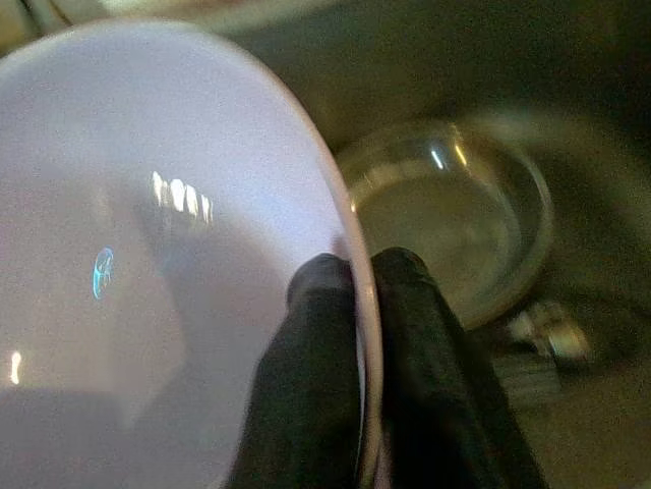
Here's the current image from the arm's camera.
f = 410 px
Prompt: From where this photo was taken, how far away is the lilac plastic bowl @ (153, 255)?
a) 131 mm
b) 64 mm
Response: a)

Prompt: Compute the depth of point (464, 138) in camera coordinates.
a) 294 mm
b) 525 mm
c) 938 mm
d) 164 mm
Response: a)

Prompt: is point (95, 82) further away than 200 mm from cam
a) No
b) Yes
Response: a)

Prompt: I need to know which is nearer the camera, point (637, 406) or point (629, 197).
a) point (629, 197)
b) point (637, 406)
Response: b)

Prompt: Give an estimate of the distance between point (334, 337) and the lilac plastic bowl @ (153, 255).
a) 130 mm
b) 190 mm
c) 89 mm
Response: c)

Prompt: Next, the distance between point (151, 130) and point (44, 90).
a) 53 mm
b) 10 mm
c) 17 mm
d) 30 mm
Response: d)

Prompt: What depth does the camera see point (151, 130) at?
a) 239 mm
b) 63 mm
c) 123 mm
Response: c)

